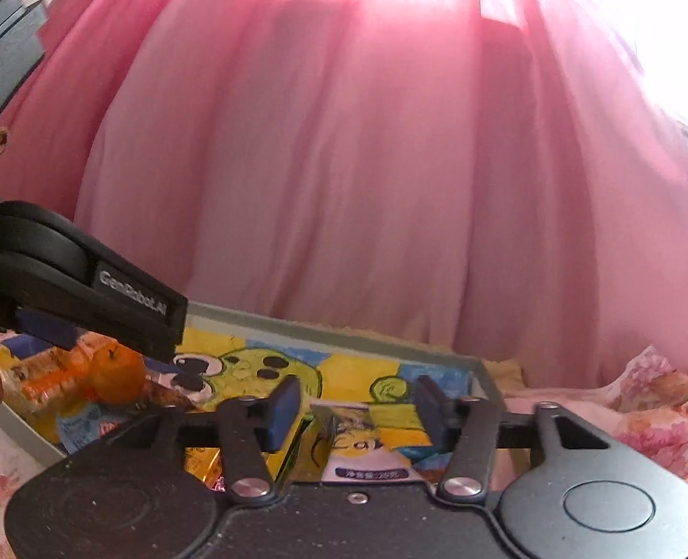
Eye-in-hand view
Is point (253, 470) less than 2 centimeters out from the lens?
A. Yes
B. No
B
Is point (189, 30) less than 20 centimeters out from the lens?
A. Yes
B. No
B
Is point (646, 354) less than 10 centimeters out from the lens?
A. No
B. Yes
A
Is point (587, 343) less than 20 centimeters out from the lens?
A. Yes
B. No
B
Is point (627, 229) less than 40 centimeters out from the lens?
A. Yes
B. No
A
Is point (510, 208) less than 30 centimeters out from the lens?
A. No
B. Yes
A
